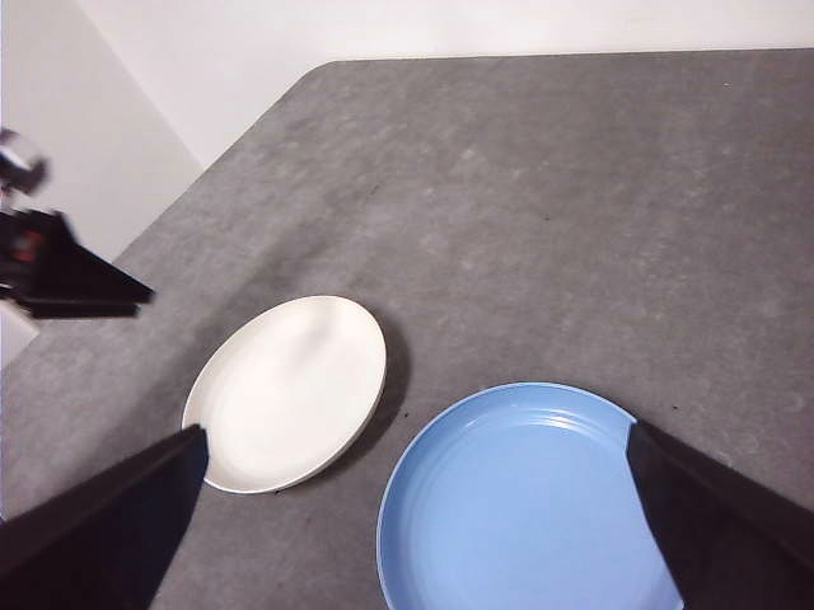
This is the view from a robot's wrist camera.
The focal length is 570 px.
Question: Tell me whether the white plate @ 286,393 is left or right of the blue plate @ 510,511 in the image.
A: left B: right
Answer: A

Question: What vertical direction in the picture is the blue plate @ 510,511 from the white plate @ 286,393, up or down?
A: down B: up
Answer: A

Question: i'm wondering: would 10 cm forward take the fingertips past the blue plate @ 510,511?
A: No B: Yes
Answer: A

